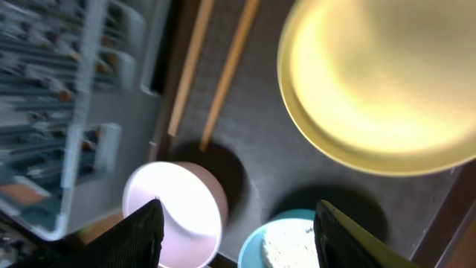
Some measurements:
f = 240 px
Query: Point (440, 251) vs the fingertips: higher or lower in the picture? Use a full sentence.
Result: Point (440, 251) is lower in the picture.
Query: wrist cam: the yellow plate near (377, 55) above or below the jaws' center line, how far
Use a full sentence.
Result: The end-effector-frame vertical offset from the gripper line to the yellow plate comes out to 1.8in up.
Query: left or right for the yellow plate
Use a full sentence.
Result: Relative to the gripper, the yellow plate is on the right.
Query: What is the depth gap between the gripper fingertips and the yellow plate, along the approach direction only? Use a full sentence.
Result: The along-axis distance from the fingertips to the yellow plate works out to 5.7in.
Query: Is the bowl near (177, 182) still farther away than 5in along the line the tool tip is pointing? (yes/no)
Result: yes
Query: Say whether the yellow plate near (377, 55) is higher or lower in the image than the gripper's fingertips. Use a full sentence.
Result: In the image, the yellow plate near (377, 55) appears higher than the gripper's fingertips.
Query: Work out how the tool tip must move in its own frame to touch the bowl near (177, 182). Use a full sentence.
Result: In the tool frame, the offset from the fingertips to the bowl near (177, 182) is 2.8in left, 4.0in down and 6.4in forward.
